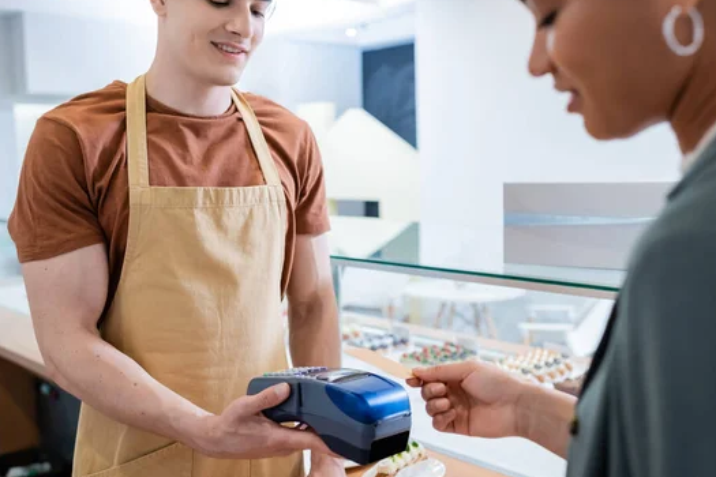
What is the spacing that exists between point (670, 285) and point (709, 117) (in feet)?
0.47

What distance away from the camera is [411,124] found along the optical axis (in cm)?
797

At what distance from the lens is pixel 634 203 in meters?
3.99

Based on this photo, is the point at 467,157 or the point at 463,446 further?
the point at 467,157

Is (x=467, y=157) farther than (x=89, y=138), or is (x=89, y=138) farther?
(x=467, y=157)

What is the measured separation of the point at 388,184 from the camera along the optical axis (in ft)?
19.7

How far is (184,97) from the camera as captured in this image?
124 cm

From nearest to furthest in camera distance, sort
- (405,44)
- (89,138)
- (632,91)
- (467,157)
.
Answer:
(632,91), (89,138), (467,157), (405,44)

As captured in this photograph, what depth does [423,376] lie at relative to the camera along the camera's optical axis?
39.9 inches

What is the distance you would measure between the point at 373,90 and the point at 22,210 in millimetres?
7558

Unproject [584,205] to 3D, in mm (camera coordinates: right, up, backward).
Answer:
(671, 99, -2194)

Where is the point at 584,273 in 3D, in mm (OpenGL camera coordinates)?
(375, -58, -1229)

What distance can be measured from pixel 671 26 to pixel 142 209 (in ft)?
2.90

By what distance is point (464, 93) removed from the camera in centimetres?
549

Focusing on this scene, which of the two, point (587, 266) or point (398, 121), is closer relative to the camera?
point (587, 266)

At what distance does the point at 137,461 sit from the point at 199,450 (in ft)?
0.63

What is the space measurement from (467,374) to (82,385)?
0.57 metres

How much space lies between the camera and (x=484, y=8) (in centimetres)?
530

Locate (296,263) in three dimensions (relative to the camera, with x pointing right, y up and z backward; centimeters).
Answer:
(-11, -5, -139)

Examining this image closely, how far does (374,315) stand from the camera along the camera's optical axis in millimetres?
2495

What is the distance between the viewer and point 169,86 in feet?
4.03

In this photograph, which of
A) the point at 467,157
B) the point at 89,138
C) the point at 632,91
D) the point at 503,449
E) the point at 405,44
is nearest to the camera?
the point at 632,91

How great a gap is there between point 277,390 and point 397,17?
20.5 ft
